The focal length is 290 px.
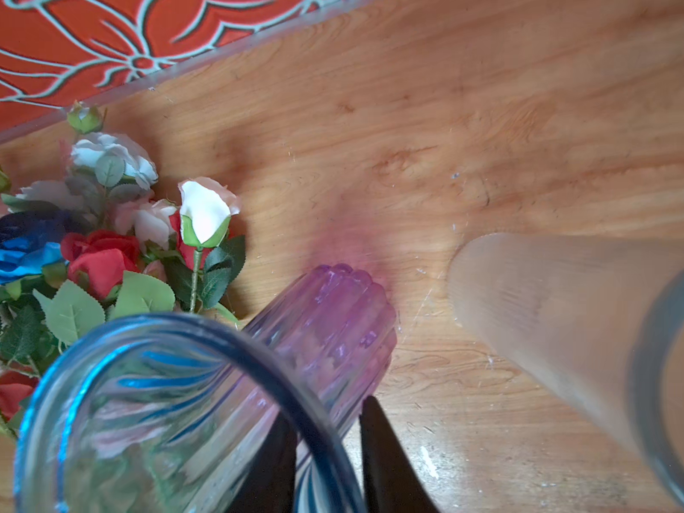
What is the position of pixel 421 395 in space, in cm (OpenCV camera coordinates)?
(7.2, 12.0, 27.1)

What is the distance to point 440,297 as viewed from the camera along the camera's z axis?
266 mm

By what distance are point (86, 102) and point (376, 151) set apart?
0.396 meters

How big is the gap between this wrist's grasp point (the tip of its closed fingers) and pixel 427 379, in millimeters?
201

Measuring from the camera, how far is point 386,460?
6.9 centimetres

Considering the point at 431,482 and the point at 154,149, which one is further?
the point at 154,149

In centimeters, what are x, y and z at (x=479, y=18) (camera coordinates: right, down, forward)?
(12.3, -20.0, 25.6)

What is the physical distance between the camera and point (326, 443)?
68 millimetres

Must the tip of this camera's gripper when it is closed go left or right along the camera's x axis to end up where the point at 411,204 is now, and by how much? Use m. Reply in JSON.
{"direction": "right", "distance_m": 0.069}

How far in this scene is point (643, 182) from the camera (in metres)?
0.234

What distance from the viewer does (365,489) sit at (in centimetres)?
7.8

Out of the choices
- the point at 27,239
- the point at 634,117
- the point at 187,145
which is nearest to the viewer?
the point at 27,239

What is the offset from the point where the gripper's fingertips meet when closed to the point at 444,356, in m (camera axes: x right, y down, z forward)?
(0.097, 0.037, 0.171)

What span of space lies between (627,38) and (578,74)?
40 millimetres

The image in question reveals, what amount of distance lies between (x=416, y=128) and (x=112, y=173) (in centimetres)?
30.1

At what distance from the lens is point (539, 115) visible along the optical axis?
24.8 centimetres

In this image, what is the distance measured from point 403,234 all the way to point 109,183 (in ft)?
0.972

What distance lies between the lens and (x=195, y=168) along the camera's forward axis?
0.317 meters

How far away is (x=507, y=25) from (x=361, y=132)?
0.150 m

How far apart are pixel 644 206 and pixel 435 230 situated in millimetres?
156

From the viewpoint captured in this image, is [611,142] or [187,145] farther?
[187,145]

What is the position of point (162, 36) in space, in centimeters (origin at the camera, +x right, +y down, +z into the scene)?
(-19.8, -22.6, 30.0)

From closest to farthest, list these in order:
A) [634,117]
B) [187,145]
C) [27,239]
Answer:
[27,239], [634,117], [187,145]

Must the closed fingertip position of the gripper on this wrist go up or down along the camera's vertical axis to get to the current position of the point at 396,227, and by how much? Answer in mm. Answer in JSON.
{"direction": "up", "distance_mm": 74}

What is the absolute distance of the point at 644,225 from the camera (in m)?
0.235

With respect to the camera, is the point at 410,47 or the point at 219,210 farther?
the point at 410,47

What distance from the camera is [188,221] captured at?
0.782ft
